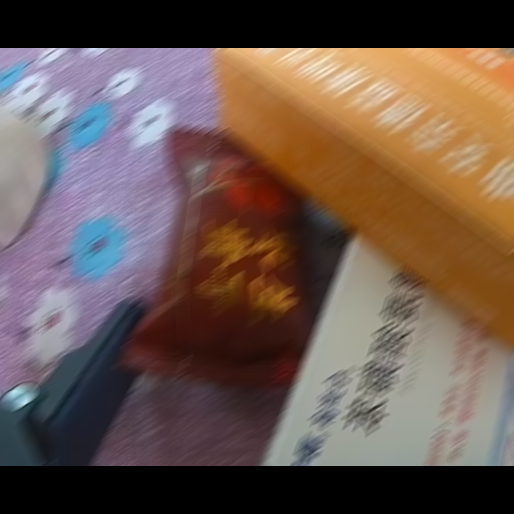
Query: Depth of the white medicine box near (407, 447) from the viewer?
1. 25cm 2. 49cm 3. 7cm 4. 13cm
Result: 3
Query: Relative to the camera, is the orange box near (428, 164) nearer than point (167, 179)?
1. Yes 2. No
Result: 1
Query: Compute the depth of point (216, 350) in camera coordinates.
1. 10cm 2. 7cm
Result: 1
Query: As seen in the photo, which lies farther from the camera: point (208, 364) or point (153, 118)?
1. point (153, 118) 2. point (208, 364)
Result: 1
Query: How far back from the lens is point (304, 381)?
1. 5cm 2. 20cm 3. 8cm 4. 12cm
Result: 3
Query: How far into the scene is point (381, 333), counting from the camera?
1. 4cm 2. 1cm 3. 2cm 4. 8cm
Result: 4
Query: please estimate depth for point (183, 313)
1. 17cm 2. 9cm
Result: 2
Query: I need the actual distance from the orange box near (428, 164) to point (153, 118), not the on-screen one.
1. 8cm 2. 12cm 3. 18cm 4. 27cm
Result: 2
